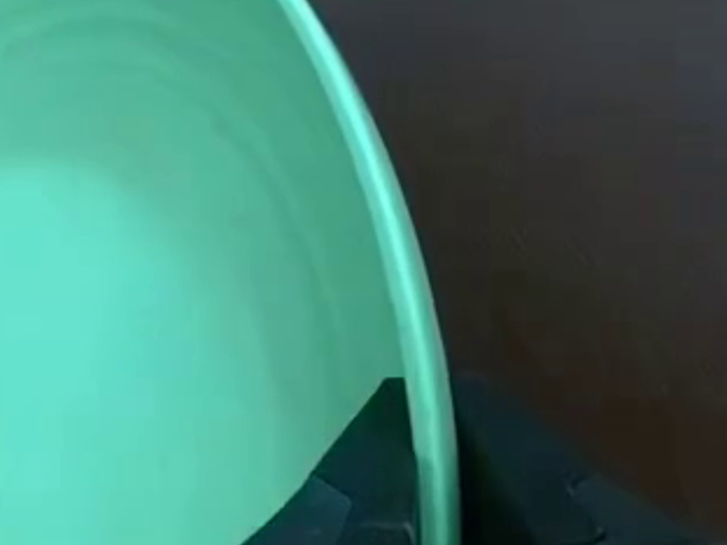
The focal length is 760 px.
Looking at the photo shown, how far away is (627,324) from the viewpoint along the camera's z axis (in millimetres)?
177

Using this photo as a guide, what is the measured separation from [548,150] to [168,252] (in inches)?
3.81

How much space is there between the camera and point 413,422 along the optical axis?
0.277 ft

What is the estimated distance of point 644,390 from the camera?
0.173 meters

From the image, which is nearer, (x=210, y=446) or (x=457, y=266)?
(x=210, y=446)

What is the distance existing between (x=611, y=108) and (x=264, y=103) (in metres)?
0.092

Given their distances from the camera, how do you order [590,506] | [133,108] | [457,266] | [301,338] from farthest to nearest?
1. [457,266]
2. [133,108]
3. [301,338]
4. [590,506]

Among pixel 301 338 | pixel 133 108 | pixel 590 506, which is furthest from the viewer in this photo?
pixel 133 108

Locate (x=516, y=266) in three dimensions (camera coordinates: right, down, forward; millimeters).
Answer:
(38, -1, 190)

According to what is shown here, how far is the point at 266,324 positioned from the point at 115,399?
0.047 m

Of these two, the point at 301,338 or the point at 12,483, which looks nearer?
the point at 301,338

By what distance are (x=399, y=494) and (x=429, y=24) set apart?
170mm

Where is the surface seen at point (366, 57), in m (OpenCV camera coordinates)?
(0.001, -0.062, 0.220)

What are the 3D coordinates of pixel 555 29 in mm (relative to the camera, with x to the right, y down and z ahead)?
(50, -63, 196)

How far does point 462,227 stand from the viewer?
0.198 m

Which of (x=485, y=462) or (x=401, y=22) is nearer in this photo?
(x=485, y=462)

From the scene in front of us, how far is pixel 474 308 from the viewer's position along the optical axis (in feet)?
0.634

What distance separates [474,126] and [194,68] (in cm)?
8.0

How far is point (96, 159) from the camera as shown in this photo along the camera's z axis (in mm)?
174

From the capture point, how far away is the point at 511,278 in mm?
191

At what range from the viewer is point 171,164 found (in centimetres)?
16.2

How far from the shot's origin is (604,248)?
182mm

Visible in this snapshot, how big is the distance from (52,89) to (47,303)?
51mm
